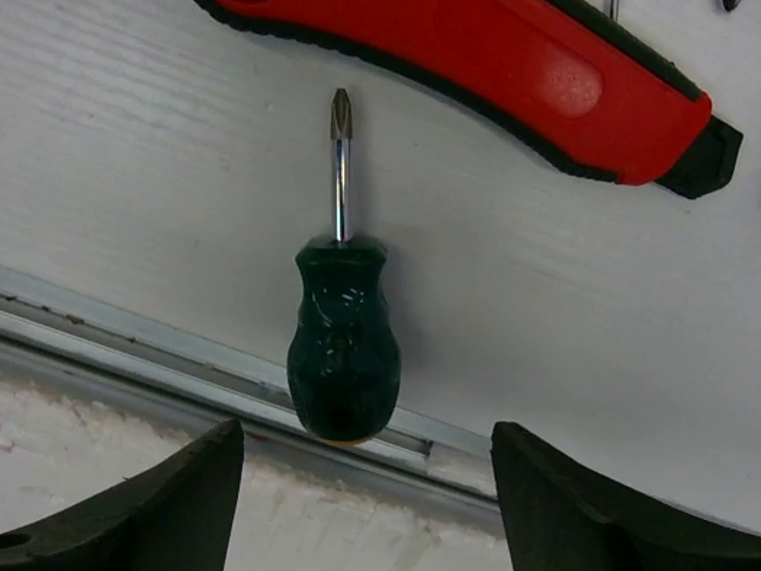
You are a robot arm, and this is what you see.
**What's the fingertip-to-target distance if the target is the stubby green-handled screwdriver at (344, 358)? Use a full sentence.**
Measured from the fingertips, the stubby green-handled screwdriver is 24 millimetres away.

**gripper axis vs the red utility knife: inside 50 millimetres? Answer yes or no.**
no

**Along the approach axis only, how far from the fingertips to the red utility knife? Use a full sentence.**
Only counting the approach direction, the red utility knife is forward of the fingertip plane by 51 millimetres.

